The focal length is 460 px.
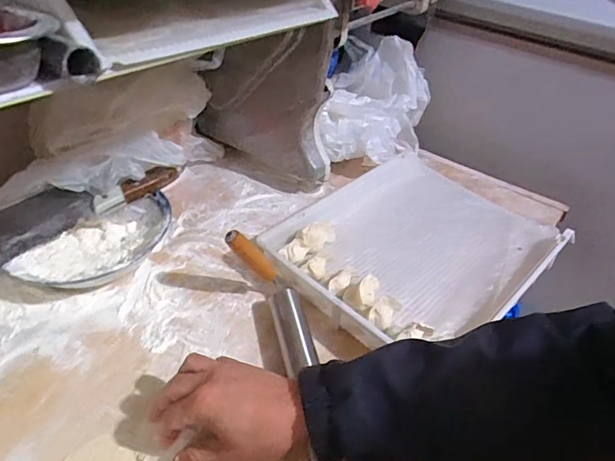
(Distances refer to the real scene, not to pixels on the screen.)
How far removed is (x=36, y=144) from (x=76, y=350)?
0.291 metres

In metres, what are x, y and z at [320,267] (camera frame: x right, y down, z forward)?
(0.017, 0.047, 0.583)

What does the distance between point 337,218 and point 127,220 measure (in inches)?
11.67

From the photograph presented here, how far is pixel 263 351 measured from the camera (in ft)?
1.728

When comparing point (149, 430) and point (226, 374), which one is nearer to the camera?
point (226, 374)

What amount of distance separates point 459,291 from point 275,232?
0.254 m

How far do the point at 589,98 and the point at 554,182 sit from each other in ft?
0.497

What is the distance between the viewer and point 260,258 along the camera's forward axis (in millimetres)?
532

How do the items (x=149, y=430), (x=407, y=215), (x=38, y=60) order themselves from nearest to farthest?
(x=38, y=60)
(x=149, y=430)
(x=407, y=215)

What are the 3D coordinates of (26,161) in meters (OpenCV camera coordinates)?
(-0.383, -0.093, 0.644)

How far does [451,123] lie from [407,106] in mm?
252

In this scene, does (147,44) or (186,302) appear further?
(186,302)

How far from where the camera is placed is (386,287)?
59.0 cm

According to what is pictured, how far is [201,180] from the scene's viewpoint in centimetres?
79.0

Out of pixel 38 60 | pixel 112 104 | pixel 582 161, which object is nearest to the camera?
pixel 38 60

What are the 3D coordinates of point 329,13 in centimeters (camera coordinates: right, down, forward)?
(2.5, -24.0, 51.2)

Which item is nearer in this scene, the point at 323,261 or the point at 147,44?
the point at 147,44

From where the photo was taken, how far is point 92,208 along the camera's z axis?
59.4 centimetres

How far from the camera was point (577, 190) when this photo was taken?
0.803 metres

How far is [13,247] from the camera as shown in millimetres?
547

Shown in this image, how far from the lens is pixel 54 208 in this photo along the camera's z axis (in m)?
0.602

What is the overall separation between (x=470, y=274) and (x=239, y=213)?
35.2cm

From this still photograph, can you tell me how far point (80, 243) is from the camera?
623 millimetres
